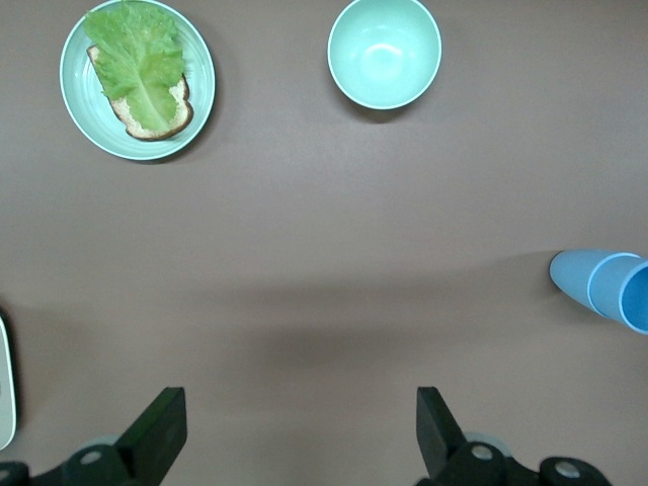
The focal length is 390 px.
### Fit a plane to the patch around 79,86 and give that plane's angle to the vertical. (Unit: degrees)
68

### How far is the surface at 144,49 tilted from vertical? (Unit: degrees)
83

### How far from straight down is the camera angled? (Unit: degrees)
7

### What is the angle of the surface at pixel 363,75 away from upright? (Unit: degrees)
76

